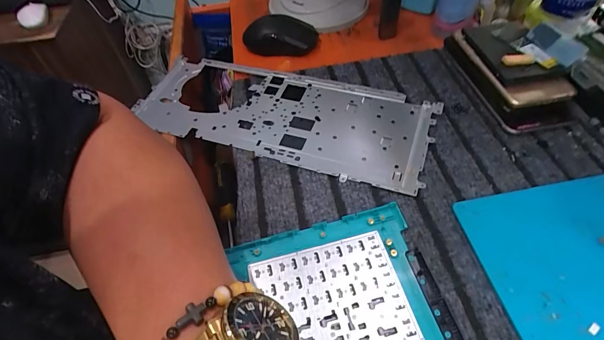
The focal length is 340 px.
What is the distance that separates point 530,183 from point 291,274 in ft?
0.755

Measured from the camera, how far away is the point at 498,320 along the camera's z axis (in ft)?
0.789

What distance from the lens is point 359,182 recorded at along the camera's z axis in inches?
12.59

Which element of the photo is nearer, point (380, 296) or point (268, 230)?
point (380, 296)

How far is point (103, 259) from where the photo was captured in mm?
203

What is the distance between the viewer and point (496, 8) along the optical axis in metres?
0.475

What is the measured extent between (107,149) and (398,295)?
239 mm

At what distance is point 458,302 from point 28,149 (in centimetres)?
31.3

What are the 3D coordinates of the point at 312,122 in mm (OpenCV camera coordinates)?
(12, -52, 375)

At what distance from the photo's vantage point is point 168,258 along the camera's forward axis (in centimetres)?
19.9

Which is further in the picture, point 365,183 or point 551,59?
point 551,59

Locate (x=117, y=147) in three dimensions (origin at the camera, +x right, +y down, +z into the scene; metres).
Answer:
(-0.137, -0.017, 0.254)

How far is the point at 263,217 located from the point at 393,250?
0.116 meters

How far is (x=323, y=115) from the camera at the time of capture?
0.384 metres

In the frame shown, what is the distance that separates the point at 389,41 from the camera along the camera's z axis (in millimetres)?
484

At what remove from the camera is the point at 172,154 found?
0.289 m

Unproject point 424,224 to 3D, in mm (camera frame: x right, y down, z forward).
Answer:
(105, 47, 292)

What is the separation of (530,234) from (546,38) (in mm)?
230

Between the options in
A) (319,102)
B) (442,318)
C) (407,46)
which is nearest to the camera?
(442,318)

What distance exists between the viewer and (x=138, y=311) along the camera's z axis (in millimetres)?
180

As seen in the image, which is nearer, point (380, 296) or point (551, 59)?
point (380, 296)

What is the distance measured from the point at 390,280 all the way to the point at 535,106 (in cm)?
24.4

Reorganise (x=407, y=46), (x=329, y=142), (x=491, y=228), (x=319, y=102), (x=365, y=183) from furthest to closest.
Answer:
(x=407, y=46)
(x=319, y=102)
(x=329, y=142)
(x=365, y=183)
(x=491, y=228)
